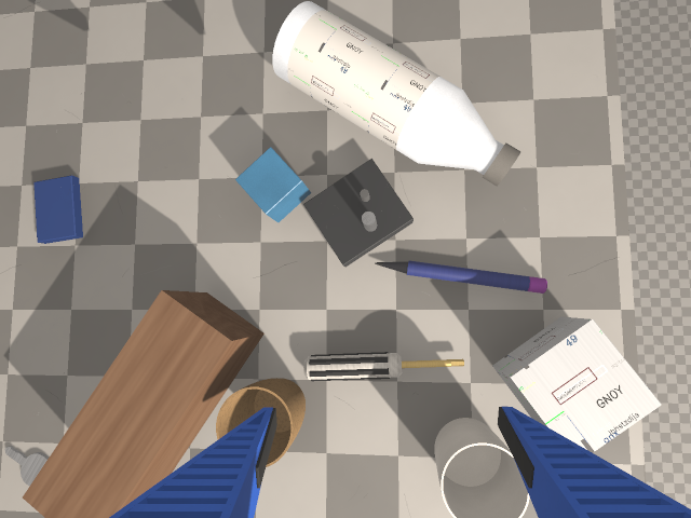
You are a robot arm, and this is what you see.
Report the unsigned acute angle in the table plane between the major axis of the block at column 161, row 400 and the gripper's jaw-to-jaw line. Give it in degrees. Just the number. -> 56
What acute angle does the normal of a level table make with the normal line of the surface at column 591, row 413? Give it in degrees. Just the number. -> 0
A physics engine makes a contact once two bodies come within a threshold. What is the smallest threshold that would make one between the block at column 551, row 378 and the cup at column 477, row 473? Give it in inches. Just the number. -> 1
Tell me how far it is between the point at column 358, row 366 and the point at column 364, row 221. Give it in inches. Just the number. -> 4
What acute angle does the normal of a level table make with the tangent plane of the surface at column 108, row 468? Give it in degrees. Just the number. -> 90
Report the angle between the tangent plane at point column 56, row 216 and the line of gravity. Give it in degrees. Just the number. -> 90
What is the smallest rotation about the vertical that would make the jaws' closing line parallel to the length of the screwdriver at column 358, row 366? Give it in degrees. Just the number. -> 2
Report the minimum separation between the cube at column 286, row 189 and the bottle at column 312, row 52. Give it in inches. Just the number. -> 2
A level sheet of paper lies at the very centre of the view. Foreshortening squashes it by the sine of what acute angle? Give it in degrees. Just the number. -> 81
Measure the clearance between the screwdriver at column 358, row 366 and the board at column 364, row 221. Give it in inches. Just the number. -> 3
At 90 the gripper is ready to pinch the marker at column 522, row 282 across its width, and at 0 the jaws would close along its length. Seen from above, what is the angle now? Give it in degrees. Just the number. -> 9
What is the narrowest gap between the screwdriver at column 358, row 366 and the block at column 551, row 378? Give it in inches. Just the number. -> 1
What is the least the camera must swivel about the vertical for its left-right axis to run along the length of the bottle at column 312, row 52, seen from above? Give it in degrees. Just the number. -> 35
